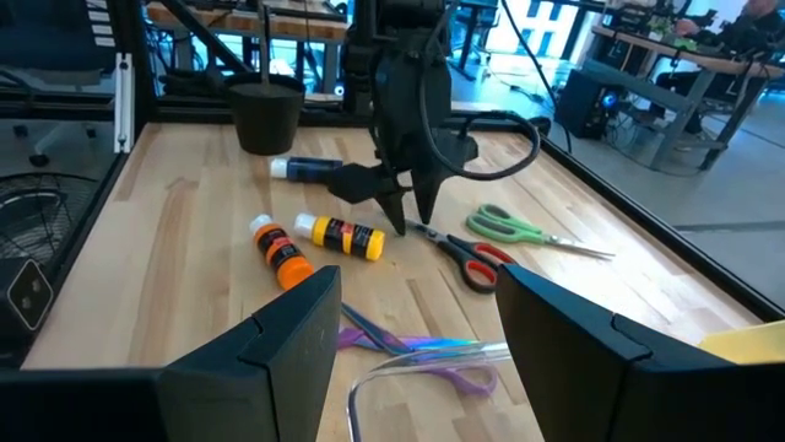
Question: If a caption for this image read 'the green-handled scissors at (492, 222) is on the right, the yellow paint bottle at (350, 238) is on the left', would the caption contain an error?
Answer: no

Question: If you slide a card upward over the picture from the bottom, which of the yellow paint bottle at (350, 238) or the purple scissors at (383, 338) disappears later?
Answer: the yellow paint bottle

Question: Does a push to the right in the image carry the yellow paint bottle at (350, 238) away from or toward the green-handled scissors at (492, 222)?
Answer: toward

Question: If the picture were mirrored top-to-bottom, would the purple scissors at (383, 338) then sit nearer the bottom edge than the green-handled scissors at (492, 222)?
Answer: no

